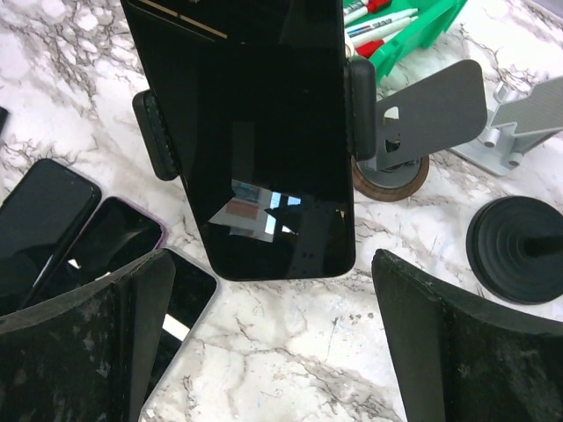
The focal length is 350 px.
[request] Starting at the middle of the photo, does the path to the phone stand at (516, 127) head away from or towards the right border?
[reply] towards
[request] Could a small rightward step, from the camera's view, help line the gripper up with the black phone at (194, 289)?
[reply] no
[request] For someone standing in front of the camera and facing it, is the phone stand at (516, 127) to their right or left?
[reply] left
